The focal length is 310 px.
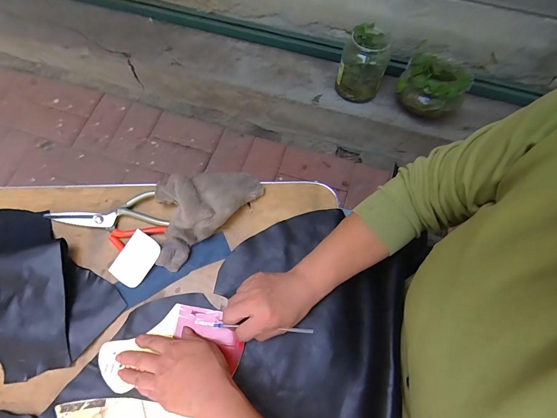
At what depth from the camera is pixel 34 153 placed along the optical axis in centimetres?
115.0

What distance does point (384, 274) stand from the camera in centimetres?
45.0

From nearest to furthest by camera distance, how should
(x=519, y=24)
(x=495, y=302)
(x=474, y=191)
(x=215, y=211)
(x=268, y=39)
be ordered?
(x=495, y=302) → (x=474, y=191) → (x=215, y=211) → (x=519, y=24) → (x=268, y=39)

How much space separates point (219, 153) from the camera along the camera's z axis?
114.3cm

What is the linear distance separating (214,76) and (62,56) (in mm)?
645

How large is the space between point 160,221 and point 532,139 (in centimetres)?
43.9

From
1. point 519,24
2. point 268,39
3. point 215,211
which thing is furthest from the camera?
point 268,39

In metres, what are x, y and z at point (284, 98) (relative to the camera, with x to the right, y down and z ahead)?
(0.021, -0.373, 1.047)

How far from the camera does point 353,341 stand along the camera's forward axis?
1.338ft

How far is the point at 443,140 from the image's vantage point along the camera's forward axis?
0.958 m

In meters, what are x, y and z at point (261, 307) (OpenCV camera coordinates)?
(-0.019, 0.113, 0.357)

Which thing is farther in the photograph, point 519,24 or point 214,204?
point 519,24

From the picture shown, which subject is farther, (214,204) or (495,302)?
(214,204)

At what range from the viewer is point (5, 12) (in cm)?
128.1

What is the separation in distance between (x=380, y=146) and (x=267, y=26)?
0.596m

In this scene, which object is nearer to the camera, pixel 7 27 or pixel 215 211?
pixel 215 211

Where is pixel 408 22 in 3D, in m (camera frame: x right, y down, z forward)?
(0.394, -0.562, 0.938)

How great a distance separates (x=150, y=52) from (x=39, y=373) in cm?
118.6

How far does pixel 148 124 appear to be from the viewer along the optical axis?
3.979ft

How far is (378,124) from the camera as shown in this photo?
993 millimetres

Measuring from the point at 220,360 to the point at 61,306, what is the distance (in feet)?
0.774

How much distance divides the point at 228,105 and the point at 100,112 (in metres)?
0.504

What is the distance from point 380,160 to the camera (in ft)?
3.750
